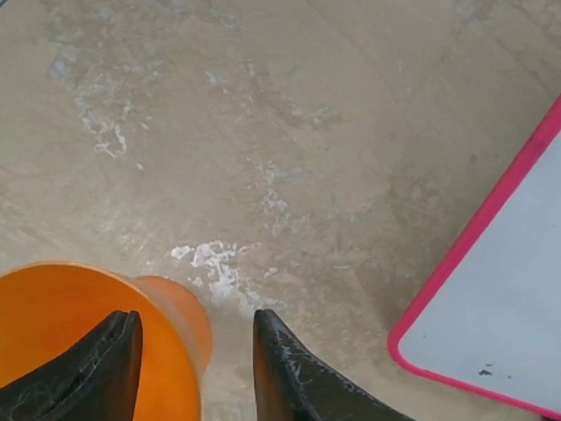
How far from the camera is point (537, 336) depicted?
0.259 meters

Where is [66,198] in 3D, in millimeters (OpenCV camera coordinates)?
(-129, -7, 314)

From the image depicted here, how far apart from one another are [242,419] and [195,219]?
0.119m

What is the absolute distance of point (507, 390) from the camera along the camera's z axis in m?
0.292

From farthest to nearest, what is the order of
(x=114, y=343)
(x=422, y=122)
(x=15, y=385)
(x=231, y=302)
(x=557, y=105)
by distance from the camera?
(x=422, y=122)
(x=231, y=302)
(x=557, y=105)
(x=114, y=343)
(x=15, y=385)

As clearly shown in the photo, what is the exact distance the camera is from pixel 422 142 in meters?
0.338

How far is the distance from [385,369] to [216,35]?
22.5cm

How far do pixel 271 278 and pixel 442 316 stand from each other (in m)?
0.100

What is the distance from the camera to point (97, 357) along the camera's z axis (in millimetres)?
100

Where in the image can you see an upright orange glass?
(40, 316)

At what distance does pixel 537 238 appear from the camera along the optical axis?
0.726ft

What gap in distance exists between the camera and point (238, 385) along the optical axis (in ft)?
1.014

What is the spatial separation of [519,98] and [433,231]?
9.8 centimetres

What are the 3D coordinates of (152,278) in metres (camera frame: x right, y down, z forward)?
(-0.075, 0.040, 0.307)

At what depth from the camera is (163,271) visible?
313 millimetres

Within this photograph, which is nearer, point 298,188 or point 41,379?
point 41,379

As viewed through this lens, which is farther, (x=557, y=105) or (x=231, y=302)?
(x=231, y=302)

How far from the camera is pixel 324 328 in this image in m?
0.318
